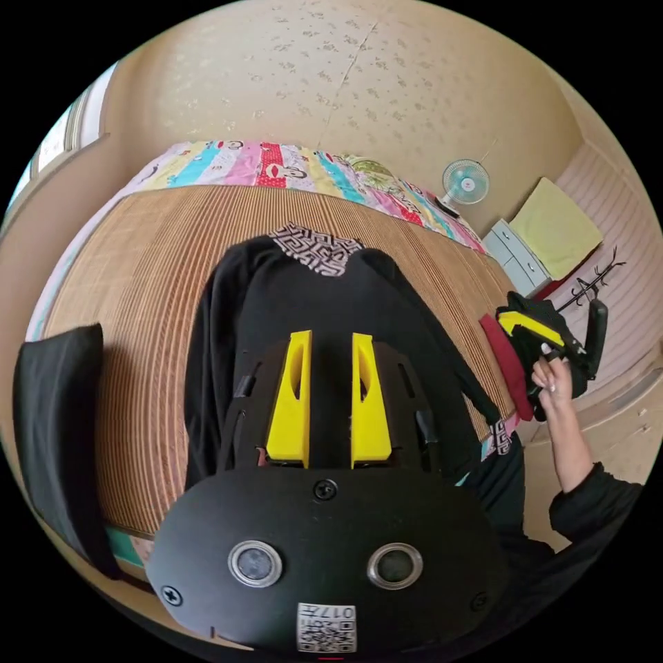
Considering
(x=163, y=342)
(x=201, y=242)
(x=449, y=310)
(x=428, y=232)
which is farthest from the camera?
(x=428, y=232)

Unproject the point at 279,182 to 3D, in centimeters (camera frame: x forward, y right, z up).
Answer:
(56.4, -20.9, 57.1)

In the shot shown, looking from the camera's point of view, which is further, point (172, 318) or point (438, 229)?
point (438, 229)

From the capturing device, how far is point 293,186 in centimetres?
57.4

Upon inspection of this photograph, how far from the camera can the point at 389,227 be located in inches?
25.53

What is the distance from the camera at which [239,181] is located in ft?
1.64

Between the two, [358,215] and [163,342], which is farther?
[358,215]

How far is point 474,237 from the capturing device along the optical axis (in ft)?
3.71

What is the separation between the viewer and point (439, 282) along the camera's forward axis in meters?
0.58

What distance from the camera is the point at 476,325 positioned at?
543 mm

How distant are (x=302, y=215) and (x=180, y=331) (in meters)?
0.45

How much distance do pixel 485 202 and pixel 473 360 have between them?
6.846 ft

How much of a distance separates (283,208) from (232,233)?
7.48 inches

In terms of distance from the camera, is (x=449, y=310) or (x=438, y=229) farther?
(x=438, y=229)

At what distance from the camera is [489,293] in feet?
2.39

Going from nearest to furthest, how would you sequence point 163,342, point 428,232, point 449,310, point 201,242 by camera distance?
point 163,342 < point 201,242 < point 449,310 < point 428,232

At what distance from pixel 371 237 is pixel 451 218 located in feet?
3.67

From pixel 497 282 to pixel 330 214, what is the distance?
1.00 metres

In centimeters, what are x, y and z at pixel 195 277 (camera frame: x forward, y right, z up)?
(29.6, -26.3, 11.3)

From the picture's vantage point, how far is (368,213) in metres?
0.65

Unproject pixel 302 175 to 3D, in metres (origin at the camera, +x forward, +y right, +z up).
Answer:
(0.656, -0.142, 0.696)

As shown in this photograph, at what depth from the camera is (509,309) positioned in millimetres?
463

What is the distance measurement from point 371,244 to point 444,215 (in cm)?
109.0
